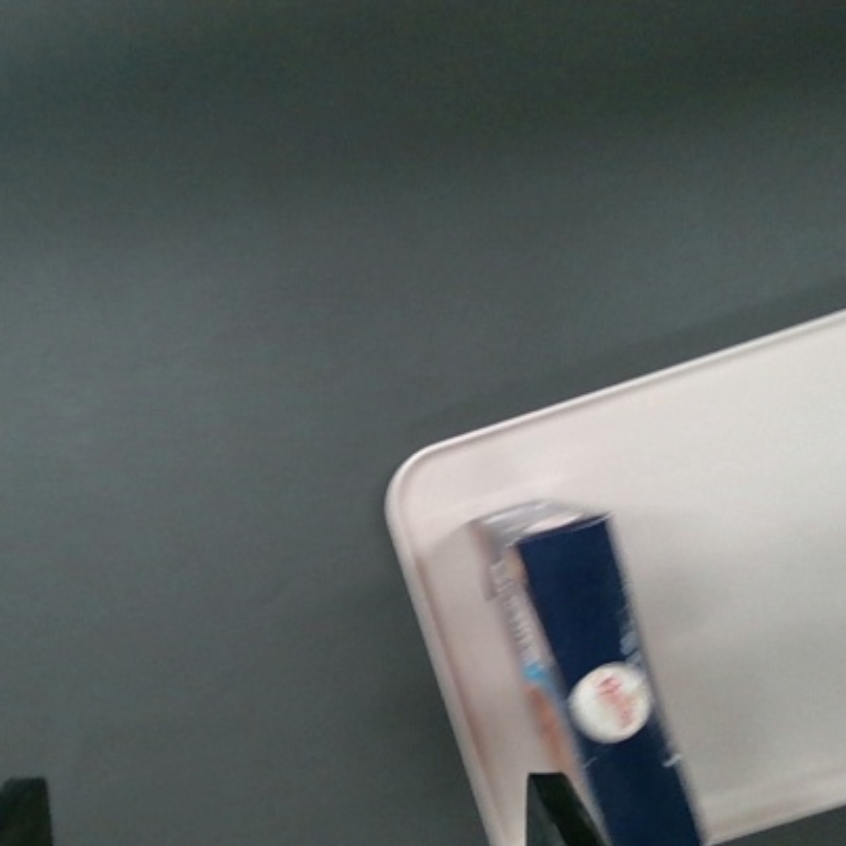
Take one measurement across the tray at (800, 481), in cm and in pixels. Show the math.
Real size ≈ 26.0 cm
Edges: (687, 364), (828, 806)
Apparent size = √((828 - 687)² + (806 - 364)²) = 464 px
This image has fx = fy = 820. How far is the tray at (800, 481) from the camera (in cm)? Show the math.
Distance = focal length · real size / apparent size = 820 · 26.0 / 464 = 45.9 cm
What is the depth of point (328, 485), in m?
0.46
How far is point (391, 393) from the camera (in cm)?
45.7
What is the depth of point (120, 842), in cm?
47.0
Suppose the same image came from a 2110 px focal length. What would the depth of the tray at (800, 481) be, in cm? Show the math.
Distance = focal length · real size / apparent size = 2110 · 26.0 / 464 = 118.2 cm
